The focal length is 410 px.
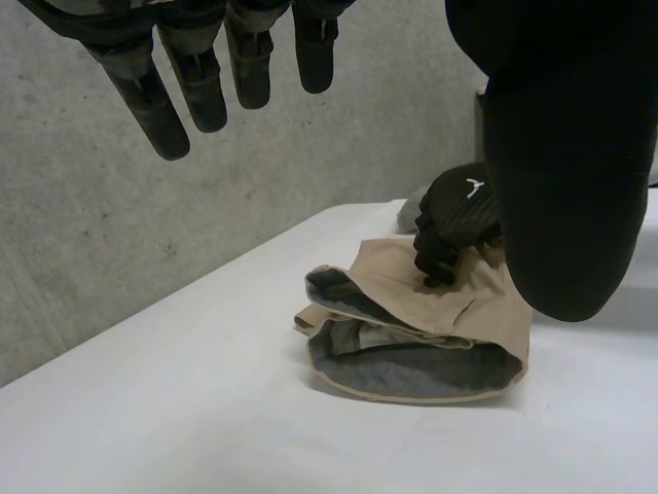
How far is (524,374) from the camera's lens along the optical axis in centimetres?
28.9

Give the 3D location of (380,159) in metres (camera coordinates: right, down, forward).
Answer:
(0.148, -0.266, 1.172)

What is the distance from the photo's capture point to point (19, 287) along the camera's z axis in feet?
1.83

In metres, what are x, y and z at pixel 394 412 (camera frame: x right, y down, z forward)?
(0.050, 0.127, 0.316)

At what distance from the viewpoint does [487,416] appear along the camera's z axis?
29.0cm

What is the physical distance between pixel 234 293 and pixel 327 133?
53.4 cm

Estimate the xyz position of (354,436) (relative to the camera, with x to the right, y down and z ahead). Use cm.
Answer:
(1.8, 14.0, 30.3)

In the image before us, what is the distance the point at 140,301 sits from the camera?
0.68 meters

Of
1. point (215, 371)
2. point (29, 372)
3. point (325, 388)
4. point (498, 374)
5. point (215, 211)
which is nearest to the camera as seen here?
point (498, 374)

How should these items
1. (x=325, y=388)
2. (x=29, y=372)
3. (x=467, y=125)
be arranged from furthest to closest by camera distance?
(x=467, y=125) > (x=29, y=372) > (x=325, y=388)

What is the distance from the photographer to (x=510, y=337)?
0.961 ft

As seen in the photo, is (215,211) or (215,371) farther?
(215,211)

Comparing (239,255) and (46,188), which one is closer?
(46,188)

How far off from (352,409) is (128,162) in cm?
55.3

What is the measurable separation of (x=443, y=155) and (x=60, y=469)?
138.4 cm

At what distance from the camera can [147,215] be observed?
0.69 metres

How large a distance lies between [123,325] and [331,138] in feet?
2.11

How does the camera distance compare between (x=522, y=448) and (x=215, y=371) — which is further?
(x=215, y=371)

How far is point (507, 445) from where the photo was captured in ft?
0.86

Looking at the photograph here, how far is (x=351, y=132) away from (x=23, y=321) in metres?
0.81

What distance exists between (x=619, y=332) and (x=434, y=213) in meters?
0.18

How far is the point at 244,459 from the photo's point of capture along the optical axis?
30.8 centimetres

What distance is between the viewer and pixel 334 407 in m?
0.34
